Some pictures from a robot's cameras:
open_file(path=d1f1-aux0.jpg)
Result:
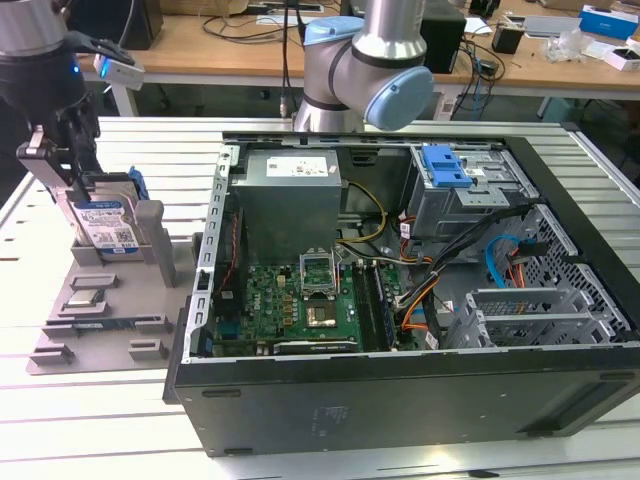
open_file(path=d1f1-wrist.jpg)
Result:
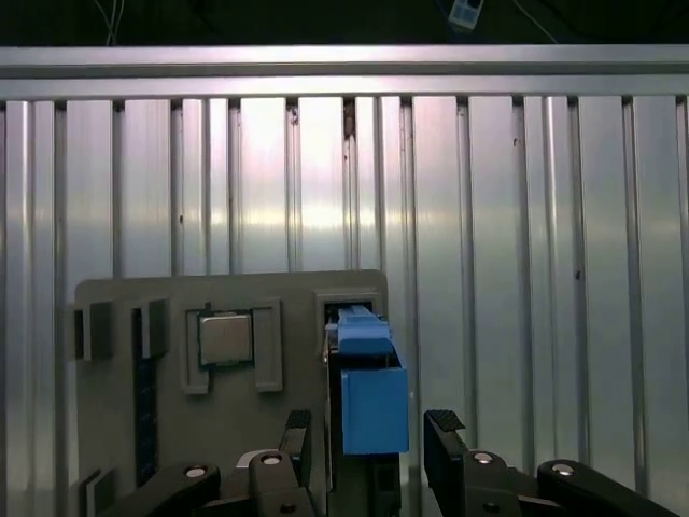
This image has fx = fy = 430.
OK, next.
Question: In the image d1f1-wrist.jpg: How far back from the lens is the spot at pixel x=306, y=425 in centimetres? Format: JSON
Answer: {"value_cm": 13.6}

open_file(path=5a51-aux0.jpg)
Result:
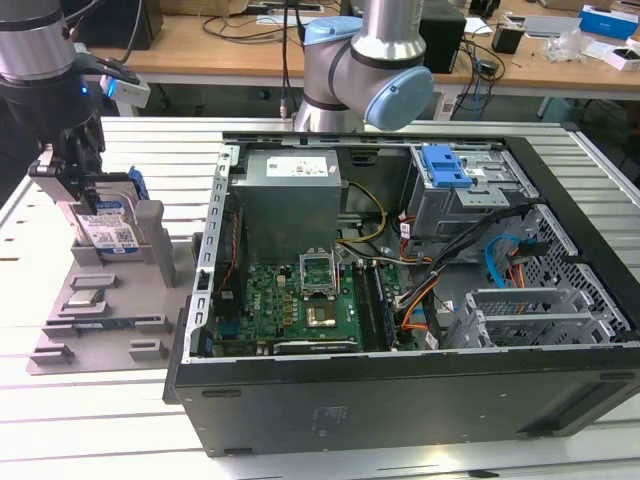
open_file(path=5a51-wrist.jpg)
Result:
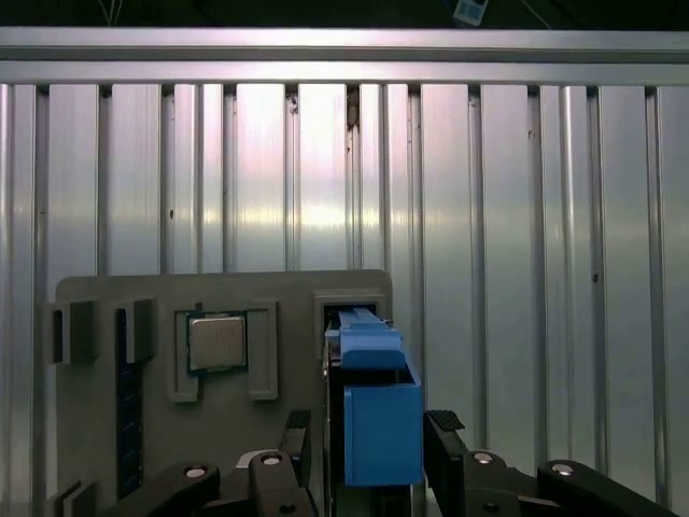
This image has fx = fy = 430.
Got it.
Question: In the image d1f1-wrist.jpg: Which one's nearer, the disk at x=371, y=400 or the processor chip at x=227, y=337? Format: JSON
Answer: {"value": "disk"}

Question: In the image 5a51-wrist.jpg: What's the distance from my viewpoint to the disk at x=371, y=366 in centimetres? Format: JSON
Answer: {"value_cm": 11.6}

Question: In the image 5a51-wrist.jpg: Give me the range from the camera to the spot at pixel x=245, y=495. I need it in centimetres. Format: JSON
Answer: {"value_cm": 10.2}

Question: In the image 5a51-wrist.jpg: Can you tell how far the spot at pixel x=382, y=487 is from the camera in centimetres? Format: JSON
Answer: {"value_cm": 11.8}

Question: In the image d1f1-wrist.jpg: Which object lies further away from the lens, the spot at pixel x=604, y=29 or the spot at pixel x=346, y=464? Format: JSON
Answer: {"value": "spot at pixel x=604, y=29"}

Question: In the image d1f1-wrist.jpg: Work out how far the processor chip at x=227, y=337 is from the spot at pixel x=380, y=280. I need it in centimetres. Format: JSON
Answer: {"value_cm": 10.7}

